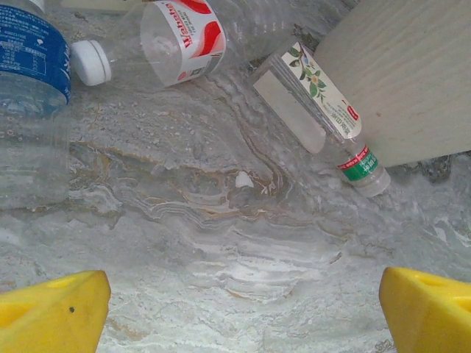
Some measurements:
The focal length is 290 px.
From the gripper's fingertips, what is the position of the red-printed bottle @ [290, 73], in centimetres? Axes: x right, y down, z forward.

(5.0, -13.9, 19.7)

